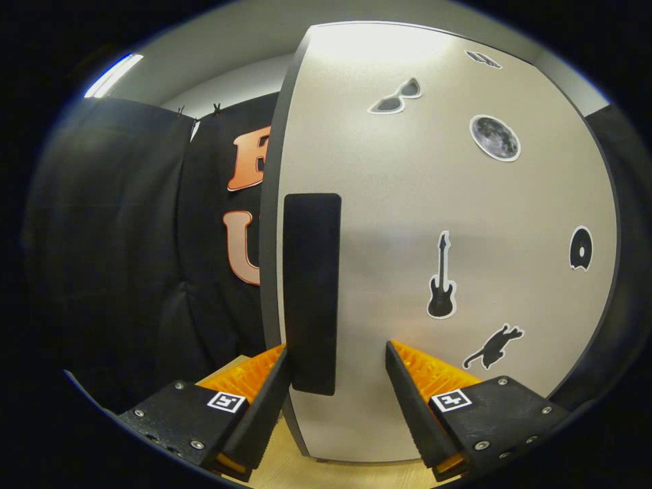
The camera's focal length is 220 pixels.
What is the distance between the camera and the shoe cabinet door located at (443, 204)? roughly 13.2 centimeters
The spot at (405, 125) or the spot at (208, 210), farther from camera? the spot at (208, 210)
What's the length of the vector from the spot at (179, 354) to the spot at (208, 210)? roughly 57.7 centimeters
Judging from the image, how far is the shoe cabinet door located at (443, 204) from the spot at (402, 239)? roughly 4.0 centimeters
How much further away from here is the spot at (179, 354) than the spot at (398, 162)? roughly 41.1 centimeters
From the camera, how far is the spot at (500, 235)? roughly 12.0 centimeters
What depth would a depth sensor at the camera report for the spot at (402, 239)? roughly 13.9 centimeters
